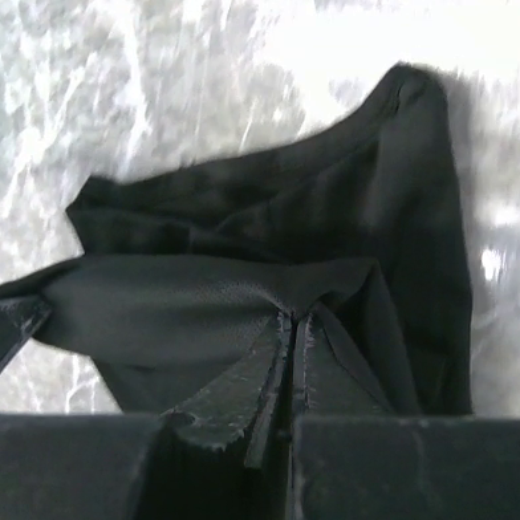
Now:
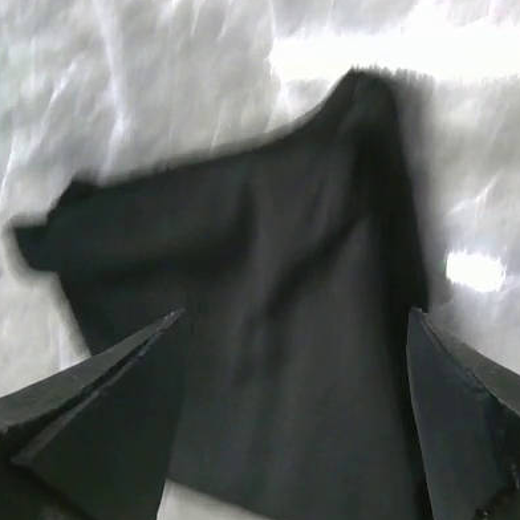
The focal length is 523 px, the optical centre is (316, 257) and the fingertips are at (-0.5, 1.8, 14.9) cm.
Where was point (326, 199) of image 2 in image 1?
[366, 204]
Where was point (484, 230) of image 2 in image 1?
out of view
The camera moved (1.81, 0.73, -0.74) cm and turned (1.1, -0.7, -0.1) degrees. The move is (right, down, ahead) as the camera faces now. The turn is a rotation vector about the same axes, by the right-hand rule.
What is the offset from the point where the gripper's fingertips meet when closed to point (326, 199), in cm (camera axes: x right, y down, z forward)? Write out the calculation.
Match in image 1: (366, 204)
Lens distortion: small
With the camera's turn undone = (366, 204) rotated by (-1.1, 0.7, 0.1) degrees = (372, 214)
Parallax in x = 372 - 326 = 46 px
Pixels from centre = 372 - 316 = 56 px
Depth = (focal length · move right - pixels from centre · move ahead) / parallax = (523 · 1.81 - 56 · (-0.74)) / 46 = (946.63 - (-41.44)) / 46 = 988.07 / 46 = 21.5 cm
Right of the camera = (x - centre x) · depth / focal length = (326 - 316) · 21.5 / 523 = 0.4 cm
Down from the camera = (y - centre y) · depth / focal length = (199 - 257) · 21.5 / 523 = -2.4 cm
From the fingertips = (right, down, depth) - fingertips = (0.4, -2.4, 21.5) - (-0.5, 1.8, 14.9) = (0.9, -4.2, 6.6) cm
Between the fingers? no
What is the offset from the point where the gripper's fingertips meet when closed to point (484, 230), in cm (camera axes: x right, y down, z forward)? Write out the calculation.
Match in image 1: out of view, so can't triangulate
Estimated depth ≈ 19.7 cm
Right of the camera = (x - centre x) · depth / focal length = (484 - 316) · 19.7 / 523 = 6.3 cm
Down from the camera = (y - centre y) · depth / focal length = (230 - 257) · 19.7 / 523 = -1.0 cm
From the fingertips = (right, down, depth) - fingertips = (6.3, -1.0, 19.7) - (-0.5, 1.8, 14.9) = (6.8, -2.8, 4.8) cm
Between the fingers? no
